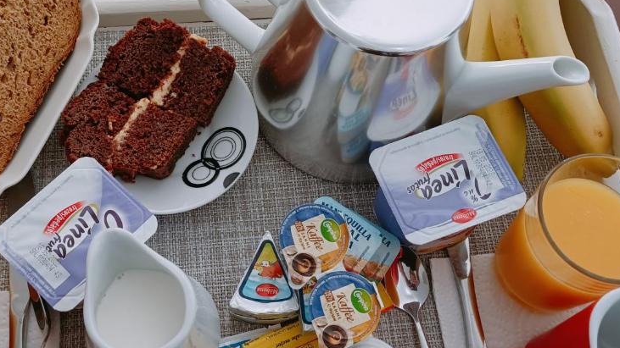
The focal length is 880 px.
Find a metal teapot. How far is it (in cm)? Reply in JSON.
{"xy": [368, 42], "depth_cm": 41.5}
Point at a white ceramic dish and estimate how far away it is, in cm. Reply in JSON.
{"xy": [34, 129], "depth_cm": 50.1}
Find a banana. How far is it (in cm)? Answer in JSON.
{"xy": [483, 37], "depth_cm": 51.1}
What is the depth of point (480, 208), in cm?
45.2
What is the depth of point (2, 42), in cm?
50.2
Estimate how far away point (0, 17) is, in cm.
50.2
